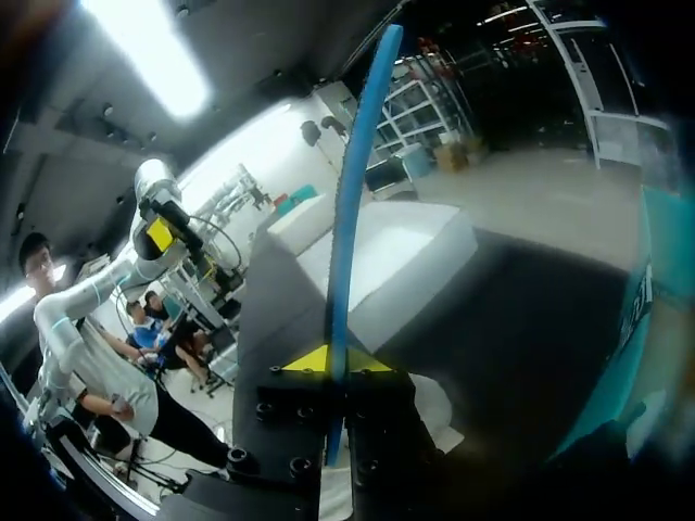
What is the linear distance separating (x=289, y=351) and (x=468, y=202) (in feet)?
7.26

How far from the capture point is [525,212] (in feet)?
4.49

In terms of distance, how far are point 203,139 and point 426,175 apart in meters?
4.22

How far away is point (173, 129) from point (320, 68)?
10.302 feet

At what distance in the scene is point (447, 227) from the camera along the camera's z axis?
351 millimetres

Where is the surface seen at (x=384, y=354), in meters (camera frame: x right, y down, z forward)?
(0.072, 0.149, 0.345)

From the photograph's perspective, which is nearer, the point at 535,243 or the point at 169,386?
the point at 535,243

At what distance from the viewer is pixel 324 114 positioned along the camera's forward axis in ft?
13.58

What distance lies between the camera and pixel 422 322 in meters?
0.35

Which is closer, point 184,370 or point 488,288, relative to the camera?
point 488,288

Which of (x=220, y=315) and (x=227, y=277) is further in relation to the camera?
(x=227, y=277)

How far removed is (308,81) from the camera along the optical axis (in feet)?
12.40

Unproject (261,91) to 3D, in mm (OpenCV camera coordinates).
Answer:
(-1615, -3476, 3529)

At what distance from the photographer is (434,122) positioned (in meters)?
2.97

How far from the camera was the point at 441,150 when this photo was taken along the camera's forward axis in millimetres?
2625

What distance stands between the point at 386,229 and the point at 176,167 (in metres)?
4.74

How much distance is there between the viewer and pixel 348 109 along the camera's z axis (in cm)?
423.1

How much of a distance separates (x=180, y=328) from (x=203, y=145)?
354.7 cm

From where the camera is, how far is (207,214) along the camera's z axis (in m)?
1.38

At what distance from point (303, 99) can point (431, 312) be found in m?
5.10

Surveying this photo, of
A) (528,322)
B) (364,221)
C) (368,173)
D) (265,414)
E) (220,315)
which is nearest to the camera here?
(265,414)

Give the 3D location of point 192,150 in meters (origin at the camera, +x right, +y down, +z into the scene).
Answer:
(-2.918, -2.207, 3.454)

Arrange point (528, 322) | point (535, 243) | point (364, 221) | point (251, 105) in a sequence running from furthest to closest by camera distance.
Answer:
point (251, 105), point (364, 221), point (535, 243), point (528, 322)
